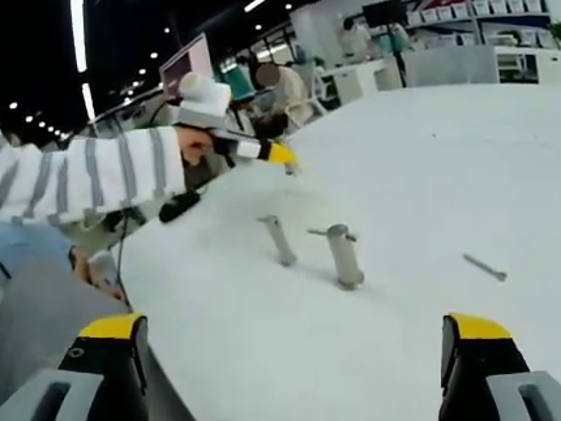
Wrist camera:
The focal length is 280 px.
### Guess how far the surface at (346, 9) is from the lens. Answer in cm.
448.0

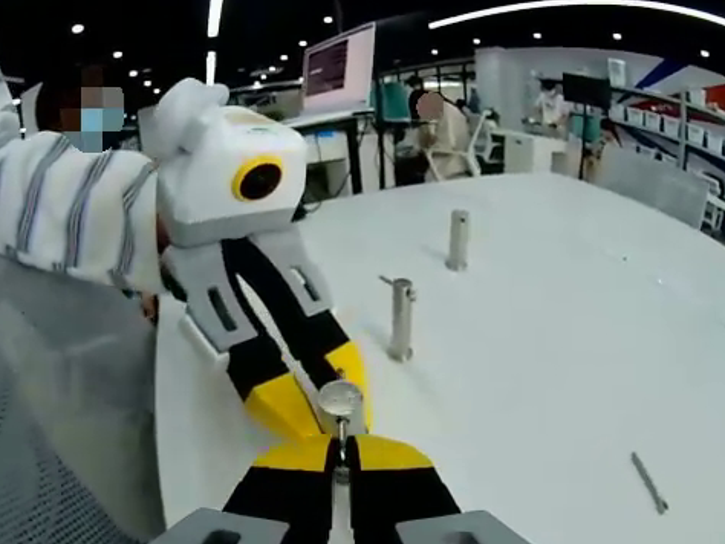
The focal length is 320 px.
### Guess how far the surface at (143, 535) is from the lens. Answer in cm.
10.6

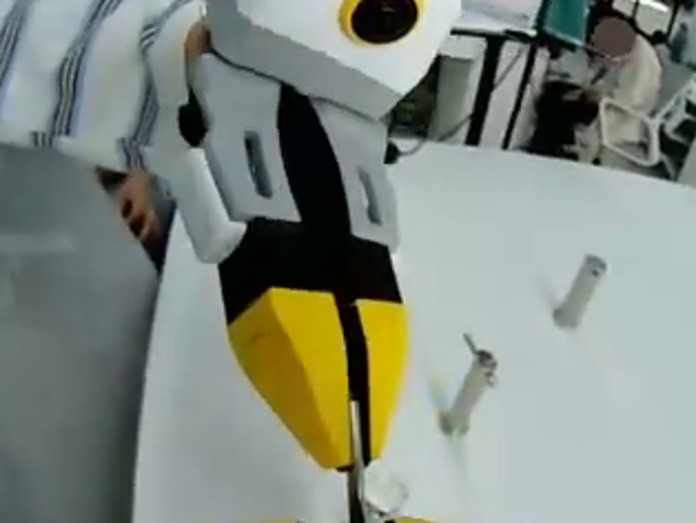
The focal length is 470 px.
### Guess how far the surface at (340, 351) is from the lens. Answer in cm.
11.6

